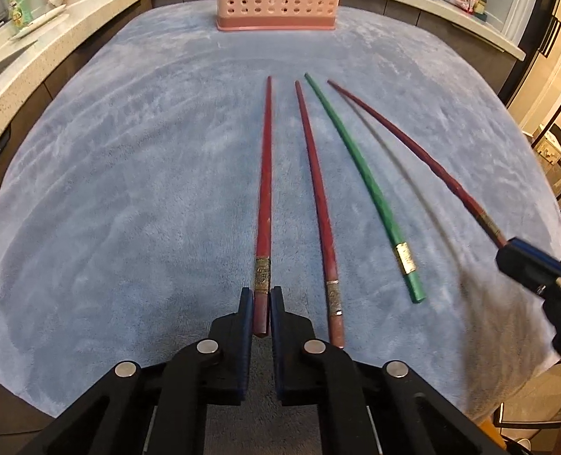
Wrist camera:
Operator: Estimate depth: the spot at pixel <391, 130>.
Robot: 0.22 metres.
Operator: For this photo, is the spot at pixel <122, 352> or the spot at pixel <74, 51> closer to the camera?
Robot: The spot at pixel <122, 352>.
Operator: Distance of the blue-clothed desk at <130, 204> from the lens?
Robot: 0.17 metres.
